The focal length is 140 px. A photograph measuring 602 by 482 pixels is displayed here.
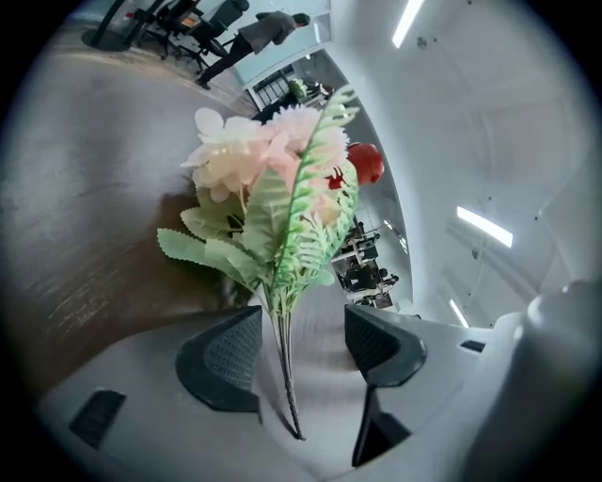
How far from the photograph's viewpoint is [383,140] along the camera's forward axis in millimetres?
2343

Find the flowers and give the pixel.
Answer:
(272,197)

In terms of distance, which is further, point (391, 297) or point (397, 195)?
point (391, 297)

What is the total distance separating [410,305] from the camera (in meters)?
4.010

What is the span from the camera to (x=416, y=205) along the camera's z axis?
276.3cm

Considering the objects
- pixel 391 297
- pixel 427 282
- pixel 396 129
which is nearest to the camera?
pixel 396 129

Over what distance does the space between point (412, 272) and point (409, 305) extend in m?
1.462

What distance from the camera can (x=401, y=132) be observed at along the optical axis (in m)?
2.129

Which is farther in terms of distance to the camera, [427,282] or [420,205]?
[427,282]

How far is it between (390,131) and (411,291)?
4.774 meters

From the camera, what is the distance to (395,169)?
255.9 centimetres

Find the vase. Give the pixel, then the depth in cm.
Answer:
(364, 162), 18.3 cm

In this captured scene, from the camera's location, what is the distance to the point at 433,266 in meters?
3.302

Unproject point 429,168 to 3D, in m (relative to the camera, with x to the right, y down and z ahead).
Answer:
(2.674, -1.517, 2.276)

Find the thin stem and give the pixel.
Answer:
[288, 380]

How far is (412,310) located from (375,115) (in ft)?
18.472

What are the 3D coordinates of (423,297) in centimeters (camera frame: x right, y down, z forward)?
(409.7, 197.6, 385.1)

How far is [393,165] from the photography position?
8.284 feet

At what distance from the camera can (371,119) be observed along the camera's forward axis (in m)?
2.190

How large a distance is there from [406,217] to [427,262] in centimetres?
160.6
